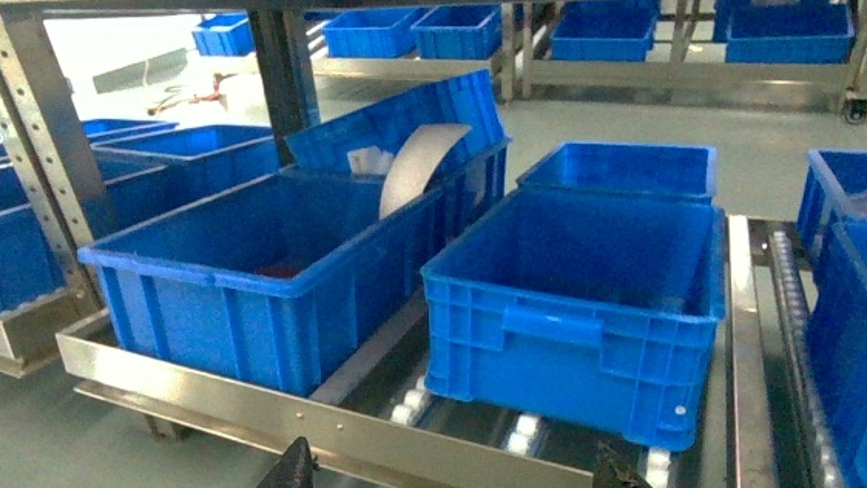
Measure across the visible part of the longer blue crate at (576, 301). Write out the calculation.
Physical size ≈ 31.6 cm
Endpoints: (425, 266), (714, 333)
Apparent size = √((714 − 425)² + (333 − 266)²) = 297 px
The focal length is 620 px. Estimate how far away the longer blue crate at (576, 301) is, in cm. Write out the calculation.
Distance = focal length × physical size / apparent size = 620 × 31.6 / 297 = 66.0 cm
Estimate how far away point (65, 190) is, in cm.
94.2
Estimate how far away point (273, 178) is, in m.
1.18
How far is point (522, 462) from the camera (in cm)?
64.4
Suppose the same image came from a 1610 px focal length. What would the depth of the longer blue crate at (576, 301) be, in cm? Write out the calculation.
Distance = focal length × physical size / apparent size = 1610 × 31.6 / 297 = 171.3 cm
